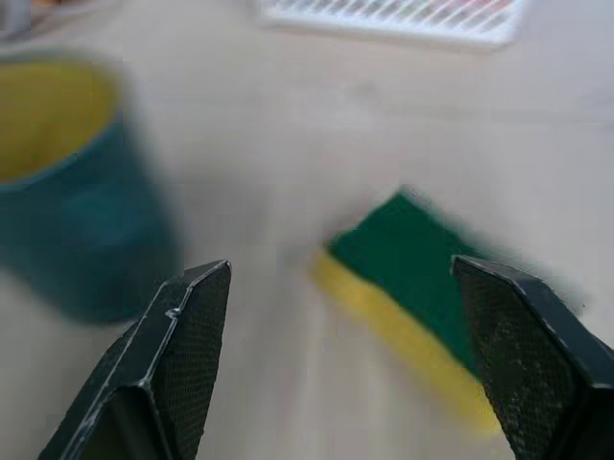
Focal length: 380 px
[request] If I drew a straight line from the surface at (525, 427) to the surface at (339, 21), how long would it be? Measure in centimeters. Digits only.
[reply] 33.7
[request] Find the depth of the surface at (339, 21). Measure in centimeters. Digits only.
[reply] 32.5
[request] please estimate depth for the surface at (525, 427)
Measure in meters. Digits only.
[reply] 0.068
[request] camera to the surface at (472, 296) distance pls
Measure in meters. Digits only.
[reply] 0.089
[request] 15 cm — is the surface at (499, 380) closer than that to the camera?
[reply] Yes
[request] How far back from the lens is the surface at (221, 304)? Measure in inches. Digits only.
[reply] 3.6
